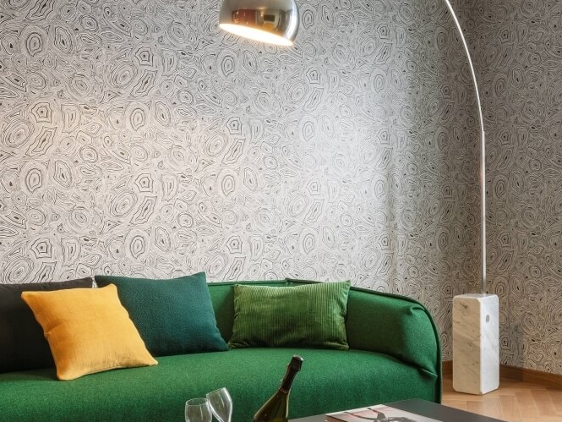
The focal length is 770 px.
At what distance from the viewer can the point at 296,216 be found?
4712mm

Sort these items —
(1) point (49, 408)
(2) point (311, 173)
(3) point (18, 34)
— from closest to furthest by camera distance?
(1) point (49, 408) → (3) point (18, 34) → (2) point (311, 173)

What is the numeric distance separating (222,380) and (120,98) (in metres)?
1.73

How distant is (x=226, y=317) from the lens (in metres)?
4.07

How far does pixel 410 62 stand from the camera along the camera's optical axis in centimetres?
521

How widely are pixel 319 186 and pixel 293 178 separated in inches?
7.4

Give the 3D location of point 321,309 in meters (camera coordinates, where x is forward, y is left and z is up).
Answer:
(3.97, -0.21, -0.51)

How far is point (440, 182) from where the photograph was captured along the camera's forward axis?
5.29m

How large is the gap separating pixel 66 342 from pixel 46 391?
307mm

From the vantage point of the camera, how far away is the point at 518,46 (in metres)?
5.17

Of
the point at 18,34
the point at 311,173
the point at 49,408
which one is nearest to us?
the point at 49,408

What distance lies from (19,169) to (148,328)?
1.05 m

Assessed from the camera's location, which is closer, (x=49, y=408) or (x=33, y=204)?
(x=49, y=408)

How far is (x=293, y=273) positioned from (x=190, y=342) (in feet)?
3.71

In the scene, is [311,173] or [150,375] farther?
[311,173]

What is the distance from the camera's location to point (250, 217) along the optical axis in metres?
4.55

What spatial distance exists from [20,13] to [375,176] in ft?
7.66

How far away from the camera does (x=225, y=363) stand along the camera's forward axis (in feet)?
11.2

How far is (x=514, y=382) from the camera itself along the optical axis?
507 cm

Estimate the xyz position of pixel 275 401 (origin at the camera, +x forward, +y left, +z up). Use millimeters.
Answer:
(2182, 14, -541)

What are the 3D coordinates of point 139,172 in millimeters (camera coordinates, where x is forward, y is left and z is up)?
(4201, 763, 204)

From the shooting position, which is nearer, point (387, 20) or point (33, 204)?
point (33, 204)

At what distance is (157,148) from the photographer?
426 cm
